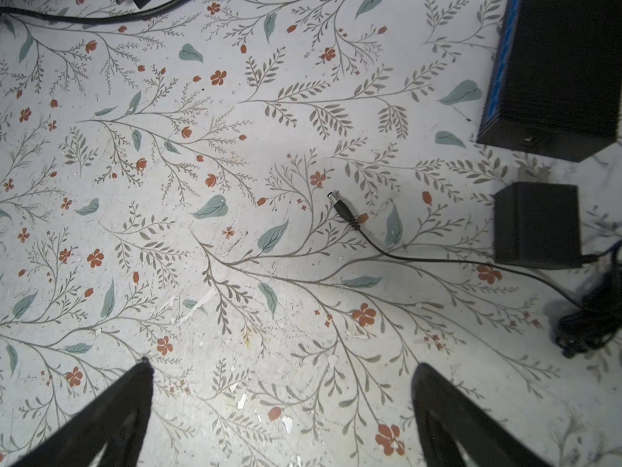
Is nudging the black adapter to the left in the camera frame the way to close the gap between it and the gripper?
Yes.
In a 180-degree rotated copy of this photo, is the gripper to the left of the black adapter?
No.
